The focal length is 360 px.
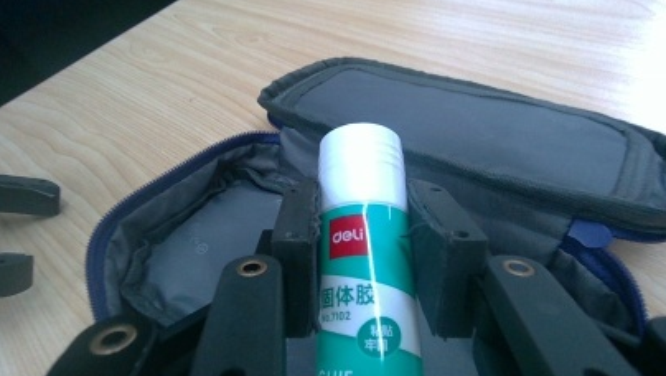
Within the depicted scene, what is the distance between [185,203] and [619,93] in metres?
0.27

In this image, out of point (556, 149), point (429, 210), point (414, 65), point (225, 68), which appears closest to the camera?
point (429, 210)

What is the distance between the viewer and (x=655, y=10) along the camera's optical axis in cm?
27.0

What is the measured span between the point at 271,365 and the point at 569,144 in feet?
0.57

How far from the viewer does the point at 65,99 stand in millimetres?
331

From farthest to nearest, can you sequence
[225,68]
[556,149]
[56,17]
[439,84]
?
[56,17] > [225,68] > [439,84] > [556,149]

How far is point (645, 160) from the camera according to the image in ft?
0.51

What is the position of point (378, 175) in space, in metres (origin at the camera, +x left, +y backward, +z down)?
(-0.012, -0.096, -0.003)

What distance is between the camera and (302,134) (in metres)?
0.20

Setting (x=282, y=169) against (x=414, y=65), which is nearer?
(x=282, y=169)

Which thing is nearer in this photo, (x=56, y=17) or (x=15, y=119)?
(x=15, y=119)

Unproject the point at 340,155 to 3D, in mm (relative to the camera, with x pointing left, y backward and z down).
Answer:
(-2, -102, -9)

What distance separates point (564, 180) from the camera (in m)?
0.14

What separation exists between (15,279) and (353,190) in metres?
0.19

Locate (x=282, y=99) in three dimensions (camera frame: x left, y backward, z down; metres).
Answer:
(0.031, -0.221, -0.054)

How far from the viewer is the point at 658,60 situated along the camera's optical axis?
23.8 centimetres

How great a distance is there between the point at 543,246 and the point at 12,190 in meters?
0.29

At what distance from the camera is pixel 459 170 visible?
0.516 ft

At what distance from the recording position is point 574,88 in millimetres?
235

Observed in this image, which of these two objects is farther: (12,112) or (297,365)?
(12,112)

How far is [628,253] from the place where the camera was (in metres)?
0.16

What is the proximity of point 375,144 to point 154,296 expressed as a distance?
0.14 m

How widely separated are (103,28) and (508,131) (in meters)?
1.07
